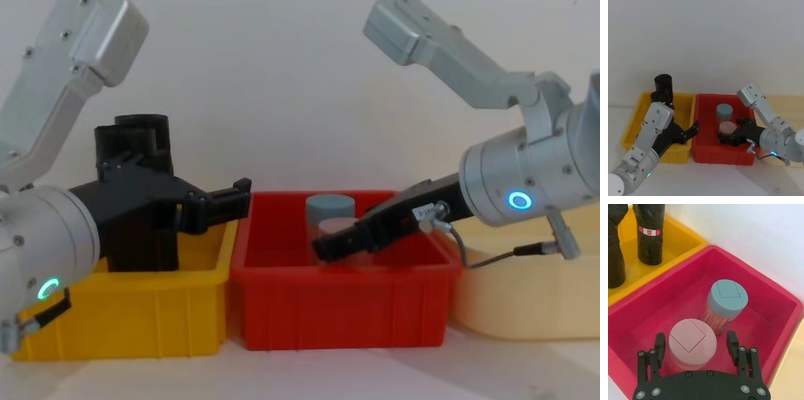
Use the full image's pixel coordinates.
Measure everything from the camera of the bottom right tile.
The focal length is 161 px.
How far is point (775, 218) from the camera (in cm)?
21.6
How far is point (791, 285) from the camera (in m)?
0.24
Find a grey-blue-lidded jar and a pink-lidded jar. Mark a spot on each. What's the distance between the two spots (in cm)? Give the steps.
Grey-blue-lidded jar: at (726, 299), depth: about 19.6 cm
Pink-lidded jar: at (693, 341), depth: about 15.8 cm
Offset in the image plane: about 5.9 cm
Depth offset = 19.6 - 15.8 = 3.8 cm
Total distance = sqrt(offset in the image plane^2 + depth offset^2) = sqrt(5.9^2 + 3.8^2) = 7.0 cm
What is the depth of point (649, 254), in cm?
28.9
